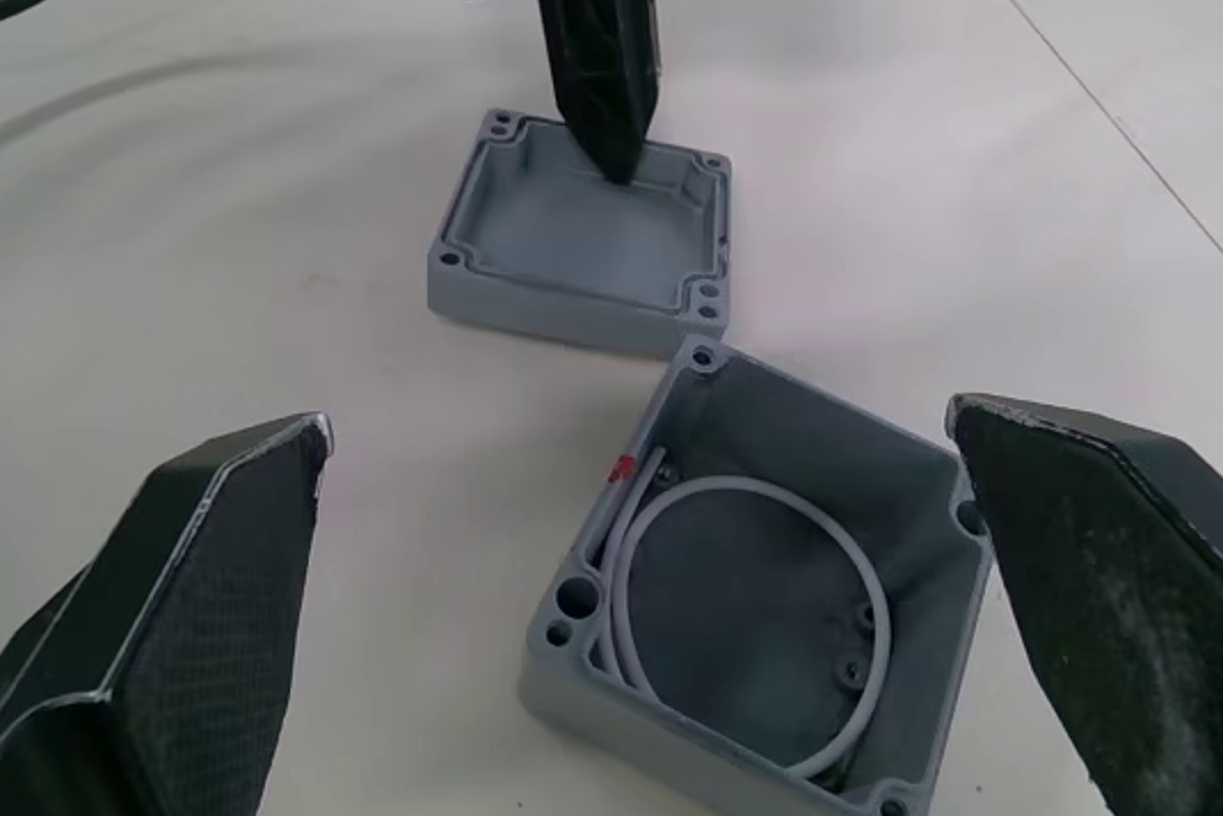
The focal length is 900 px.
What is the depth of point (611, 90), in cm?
22.6
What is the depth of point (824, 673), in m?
0.183
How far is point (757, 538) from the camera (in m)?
0.195
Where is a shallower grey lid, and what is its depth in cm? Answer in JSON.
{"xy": [547, 250], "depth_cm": 23.8}
